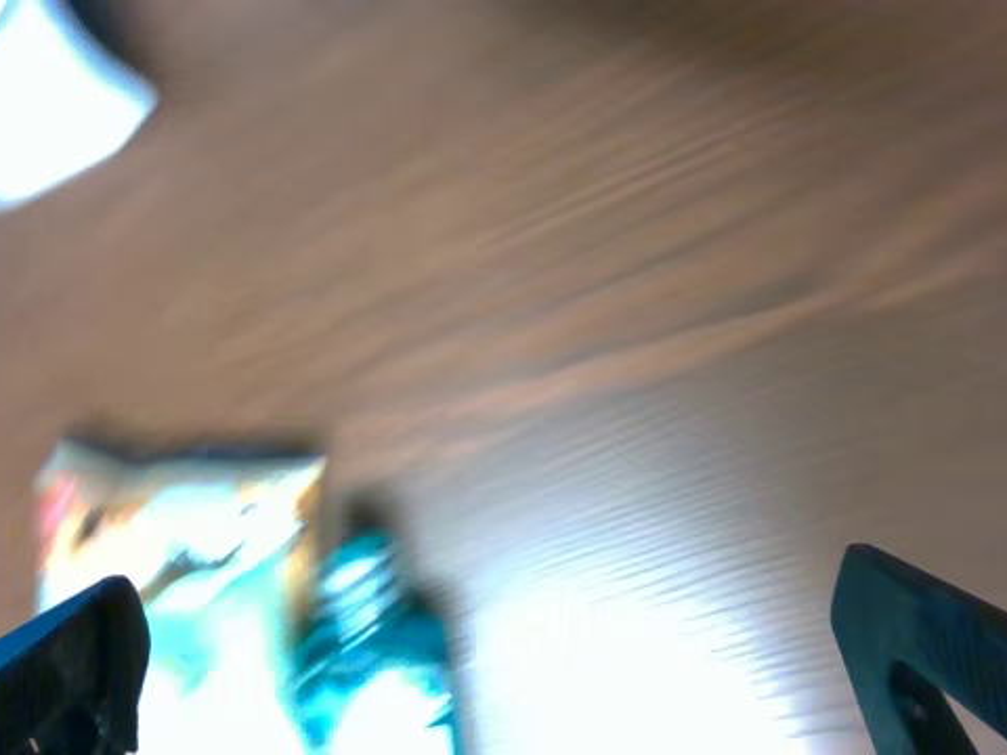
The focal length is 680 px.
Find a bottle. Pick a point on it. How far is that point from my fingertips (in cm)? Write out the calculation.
Where the fingertips would meet: at (468, 624), depth ≈ 9.5 cm
Bottle: at (376, 705), depth ≈ 29.0 cm
Ahead = object depth - fingertip depth = 29.0 - 9.5 = 19.5 cm
Right of the fingertips ≈ -4.0 cm
Down from the fingertips ≈ 10.7 cm
Distance = √(ahead² + right² + down²) = √(19.5² + (-4.0)² + 10.7²) = 22.6 cm
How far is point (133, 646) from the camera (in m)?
0.088
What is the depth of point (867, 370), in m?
0.276
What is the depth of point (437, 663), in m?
0.297
